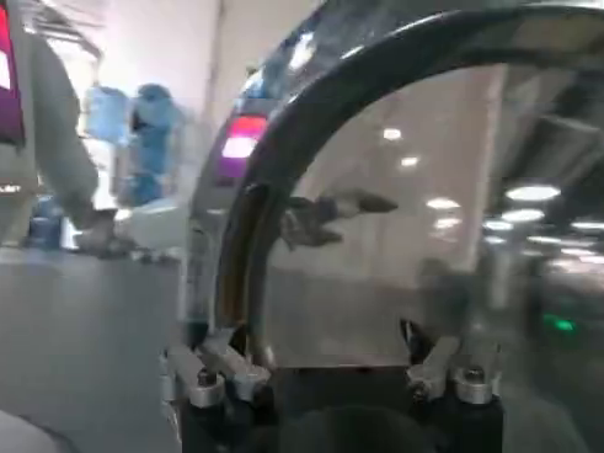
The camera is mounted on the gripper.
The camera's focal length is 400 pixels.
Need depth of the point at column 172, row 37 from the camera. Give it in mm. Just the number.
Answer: 3101
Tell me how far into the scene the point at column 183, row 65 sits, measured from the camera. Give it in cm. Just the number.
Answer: 316.4
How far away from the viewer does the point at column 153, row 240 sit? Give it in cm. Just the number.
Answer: 75.1
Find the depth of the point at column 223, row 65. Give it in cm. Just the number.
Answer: 326.4
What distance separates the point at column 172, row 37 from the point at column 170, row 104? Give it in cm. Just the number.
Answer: 50.2
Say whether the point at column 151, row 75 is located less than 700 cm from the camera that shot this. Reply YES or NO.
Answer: YES
